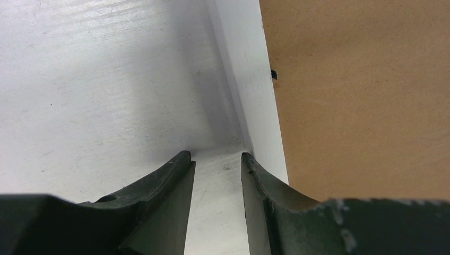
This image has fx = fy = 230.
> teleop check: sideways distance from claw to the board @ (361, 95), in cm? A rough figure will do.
Right 10 cm
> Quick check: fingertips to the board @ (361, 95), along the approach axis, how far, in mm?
32 mm
